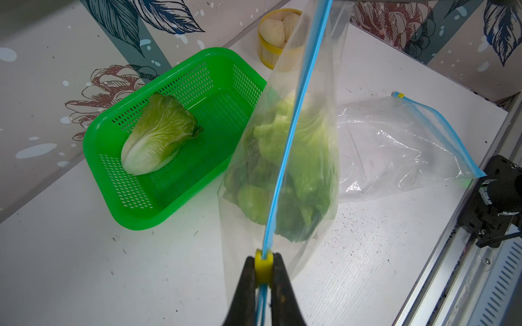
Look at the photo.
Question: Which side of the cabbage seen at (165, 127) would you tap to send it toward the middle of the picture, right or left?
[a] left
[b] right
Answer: a

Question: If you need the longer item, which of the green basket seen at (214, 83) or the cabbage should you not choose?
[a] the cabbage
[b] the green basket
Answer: a

